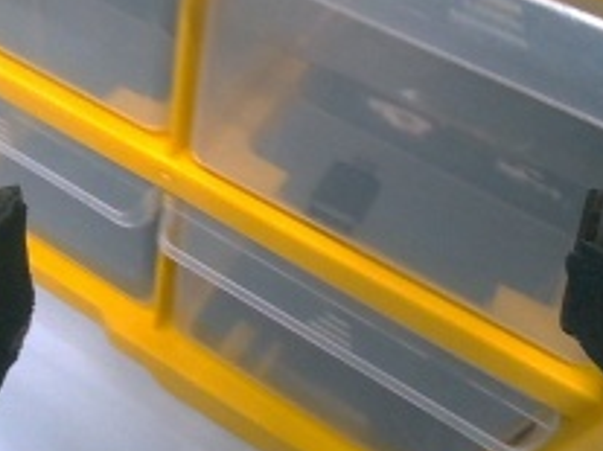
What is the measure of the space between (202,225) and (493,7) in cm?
10.3

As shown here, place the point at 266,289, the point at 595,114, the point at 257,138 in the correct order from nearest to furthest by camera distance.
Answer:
the point at 595,114 → the point at 257,138 → the point at 266,289

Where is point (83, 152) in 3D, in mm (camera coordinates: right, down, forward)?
(-67, -22, 187)

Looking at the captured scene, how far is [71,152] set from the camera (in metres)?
0.189

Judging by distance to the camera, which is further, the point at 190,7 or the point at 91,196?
the point at 91,196

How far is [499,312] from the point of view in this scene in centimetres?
15.8

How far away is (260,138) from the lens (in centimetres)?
15.7

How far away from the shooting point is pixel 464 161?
0.440ft

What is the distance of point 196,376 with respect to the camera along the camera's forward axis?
0.778ft

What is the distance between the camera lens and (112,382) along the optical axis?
252 millimetres

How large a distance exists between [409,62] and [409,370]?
0.280ft

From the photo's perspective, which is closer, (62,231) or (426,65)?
(426,65)

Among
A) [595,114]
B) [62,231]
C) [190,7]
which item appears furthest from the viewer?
[62,231]

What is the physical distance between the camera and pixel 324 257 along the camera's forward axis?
168mm

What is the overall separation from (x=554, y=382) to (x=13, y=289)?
12.6 cm

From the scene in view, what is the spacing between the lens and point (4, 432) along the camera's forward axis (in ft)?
0.757

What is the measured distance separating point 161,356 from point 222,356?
0.023m

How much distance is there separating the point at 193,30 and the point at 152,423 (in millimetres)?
164

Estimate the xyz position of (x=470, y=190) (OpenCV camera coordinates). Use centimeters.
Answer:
(3.5, -0.8, 13.9)

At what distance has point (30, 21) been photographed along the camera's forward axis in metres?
0.169

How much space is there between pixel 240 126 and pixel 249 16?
0.102 ft

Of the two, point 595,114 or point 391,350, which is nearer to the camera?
point 595,114

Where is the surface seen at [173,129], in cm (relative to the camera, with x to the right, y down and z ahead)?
(-3.5, -2.6, 16.7)
